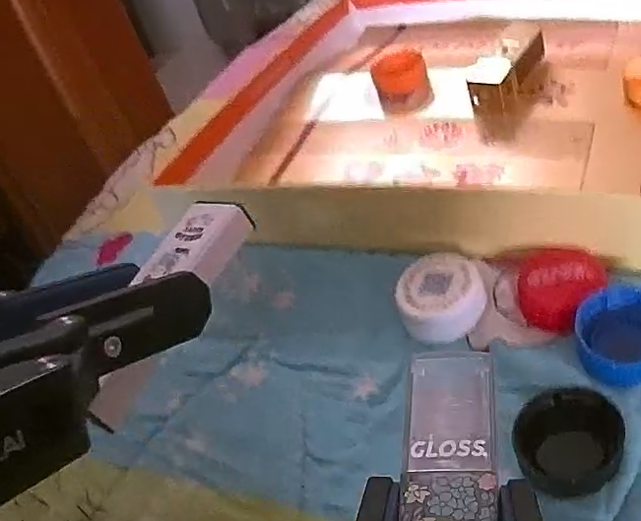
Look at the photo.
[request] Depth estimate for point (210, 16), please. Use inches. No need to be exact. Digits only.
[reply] 91
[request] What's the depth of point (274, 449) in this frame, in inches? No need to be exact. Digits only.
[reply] 7
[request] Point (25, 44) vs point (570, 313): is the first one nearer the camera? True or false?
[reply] False
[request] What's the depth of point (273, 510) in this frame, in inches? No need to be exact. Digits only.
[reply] 7
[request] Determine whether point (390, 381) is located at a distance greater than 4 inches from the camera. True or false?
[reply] True
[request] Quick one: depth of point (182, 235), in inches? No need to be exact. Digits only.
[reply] 8
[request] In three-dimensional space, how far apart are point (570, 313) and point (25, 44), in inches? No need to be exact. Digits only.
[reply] 13
